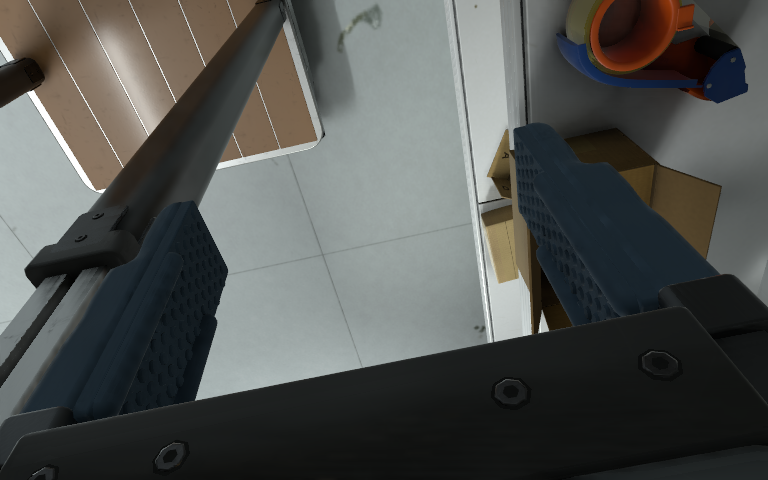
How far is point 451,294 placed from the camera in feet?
5.298

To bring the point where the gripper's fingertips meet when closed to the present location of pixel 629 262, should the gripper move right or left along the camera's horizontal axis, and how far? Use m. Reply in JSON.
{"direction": "right", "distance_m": 0.051}

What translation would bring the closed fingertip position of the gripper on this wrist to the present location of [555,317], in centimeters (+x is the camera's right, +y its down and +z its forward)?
(21.8, 10.6, 45.9)

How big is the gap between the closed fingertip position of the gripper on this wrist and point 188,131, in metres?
0.313

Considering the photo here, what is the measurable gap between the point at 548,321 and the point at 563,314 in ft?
0.068

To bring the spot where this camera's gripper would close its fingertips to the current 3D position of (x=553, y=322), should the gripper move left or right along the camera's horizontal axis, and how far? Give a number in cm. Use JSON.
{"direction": "right", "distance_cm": 21.4}

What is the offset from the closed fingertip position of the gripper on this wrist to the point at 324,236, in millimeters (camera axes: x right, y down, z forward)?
(-166, 1, 1301)

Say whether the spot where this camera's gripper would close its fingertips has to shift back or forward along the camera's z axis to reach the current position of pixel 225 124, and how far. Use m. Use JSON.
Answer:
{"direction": "forward", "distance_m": 0.335}

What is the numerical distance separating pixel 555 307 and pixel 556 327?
2.6cm

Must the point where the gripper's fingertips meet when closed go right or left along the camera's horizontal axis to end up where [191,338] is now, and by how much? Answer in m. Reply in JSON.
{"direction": "left", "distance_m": 0.042}

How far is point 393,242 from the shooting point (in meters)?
1.483

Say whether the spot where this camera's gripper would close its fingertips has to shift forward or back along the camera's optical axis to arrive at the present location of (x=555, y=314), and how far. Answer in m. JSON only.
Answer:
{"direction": "forward", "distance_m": 0.461}

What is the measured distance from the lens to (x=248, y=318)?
5.295 ft

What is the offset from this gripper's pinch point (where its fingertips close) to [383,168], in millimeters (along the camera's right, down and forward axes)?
(6, -182, 1190)

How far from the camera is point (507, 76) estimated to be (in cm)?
60.6

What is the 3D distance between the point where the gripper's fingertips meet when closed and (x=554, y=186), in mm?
61

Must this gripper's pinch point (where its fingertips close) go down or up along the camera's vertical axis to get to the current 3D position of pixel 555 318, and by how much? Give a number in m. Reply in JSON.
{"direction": "down", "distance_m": 0.107}

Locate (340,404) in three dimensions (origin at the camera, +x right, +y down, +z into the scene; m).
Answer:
(-0.006, 0.021, 0.064)

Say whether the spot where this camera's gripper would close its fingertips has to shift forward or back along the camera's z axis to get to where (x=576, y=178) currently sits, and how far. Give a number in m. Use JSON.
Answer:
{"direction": "back", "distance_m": 0.041}

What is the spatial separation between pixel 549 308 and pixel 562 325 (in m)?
0.026
